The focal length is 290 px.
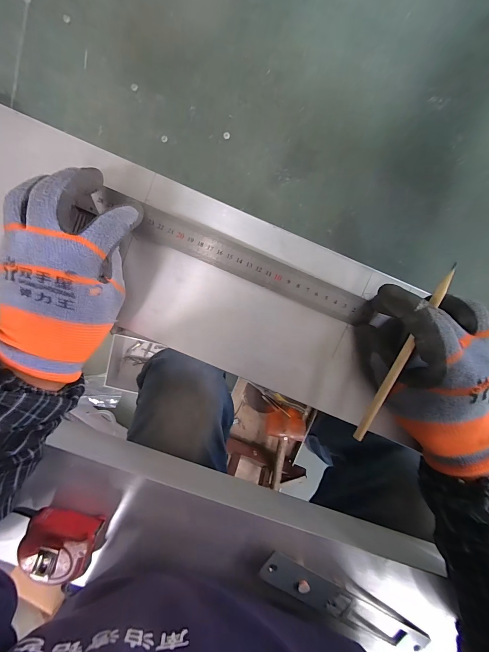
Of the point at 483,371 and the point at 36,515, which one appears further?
the point at 36,515

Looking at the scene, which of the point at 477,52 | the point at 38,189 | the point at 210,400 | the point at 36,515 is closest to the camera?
the point at 38,189

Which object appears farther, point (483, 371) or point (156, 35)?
point (156, 35)

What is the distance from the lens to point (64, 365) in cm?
22.6

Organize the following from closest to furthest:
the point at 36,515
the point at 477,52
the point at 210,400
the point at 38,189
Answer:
the point at 38,189
the point at 36,515
the point at 210,400
the point at 477,52

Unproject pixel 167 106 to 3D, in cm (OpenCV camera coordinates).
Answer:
(-21.9, -62.2, 80.9)

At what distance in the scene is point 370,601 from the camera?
0.317 meters

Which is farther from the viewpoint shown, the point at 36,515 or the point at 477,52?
the point at 477,52

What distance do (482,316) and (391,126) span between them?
852 millimetres

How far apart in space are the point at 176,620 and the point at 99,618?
0.195 feet

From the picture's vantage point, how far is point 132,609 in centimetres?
22.1

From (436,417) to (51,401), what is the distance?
0.305 meters

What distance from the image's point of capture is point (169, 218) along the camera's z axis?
267 millimetres

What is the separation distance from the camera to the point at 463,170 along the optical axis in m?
0.804

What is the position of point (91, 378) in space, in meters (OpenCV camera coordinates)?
(-0.462, 0.160, 0.864)

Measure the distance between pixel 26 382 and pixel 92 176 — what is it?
0.171 metres

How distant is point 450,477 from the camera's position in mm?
246

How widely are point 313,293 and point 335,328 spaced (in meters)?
0.041

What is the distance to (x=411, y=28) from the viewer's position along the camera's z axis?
0.749m

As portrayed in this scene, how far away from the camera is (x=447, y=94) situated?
2.578 ft

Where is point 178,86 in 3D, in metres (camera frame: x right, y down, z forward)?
(-0.184, -0.671, 0.800)

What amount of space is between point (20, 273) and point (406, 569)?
1.538 feet

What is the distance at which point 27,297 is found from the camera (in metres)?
0.201
